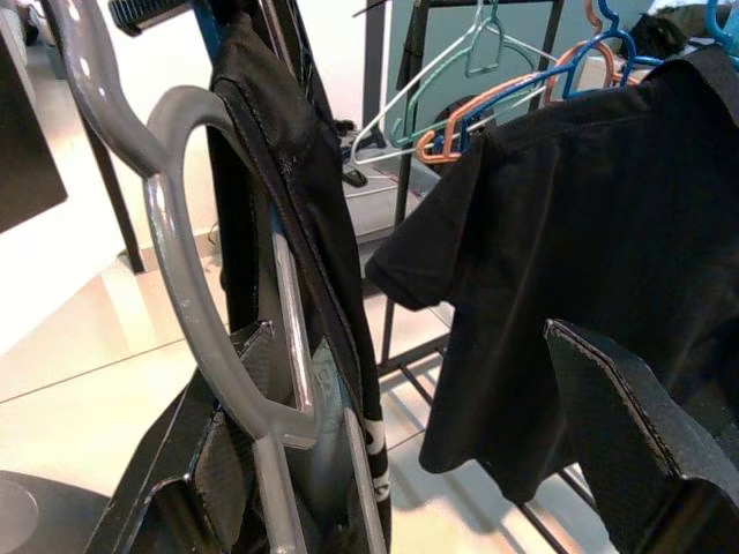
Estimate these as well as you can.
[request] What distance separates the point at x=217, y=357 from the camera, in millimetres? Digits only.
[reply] 75
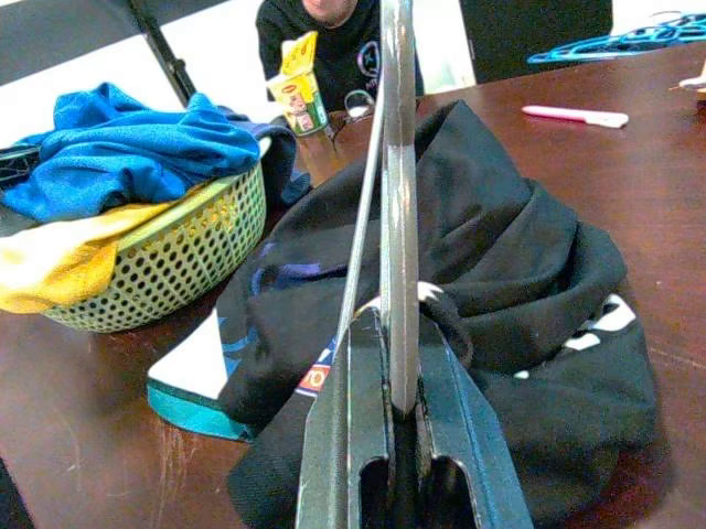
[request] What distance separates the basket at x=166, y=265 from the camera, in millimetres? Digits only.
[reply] 337
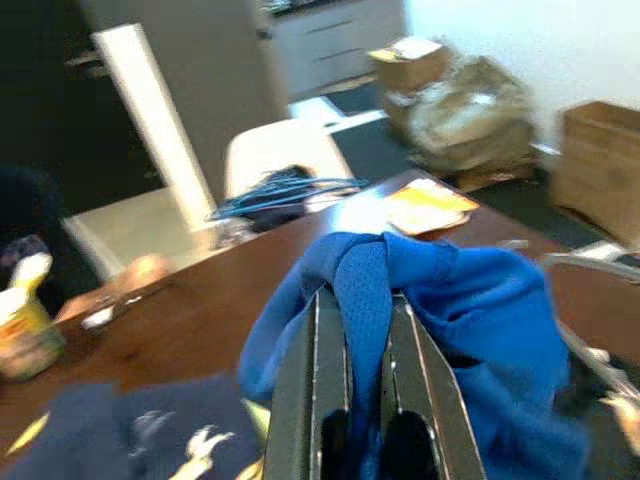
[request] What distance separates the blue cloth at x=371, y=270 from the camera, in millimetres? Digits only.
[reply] 95
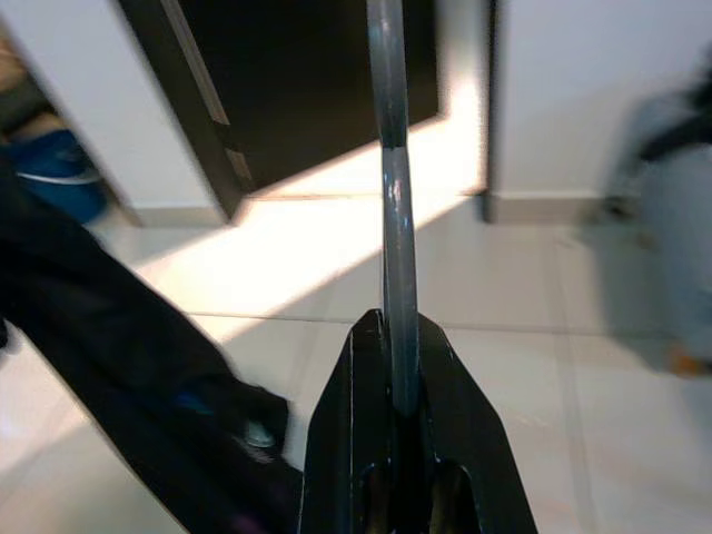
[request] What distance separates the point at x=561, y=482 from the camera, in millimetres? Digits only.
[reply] 751
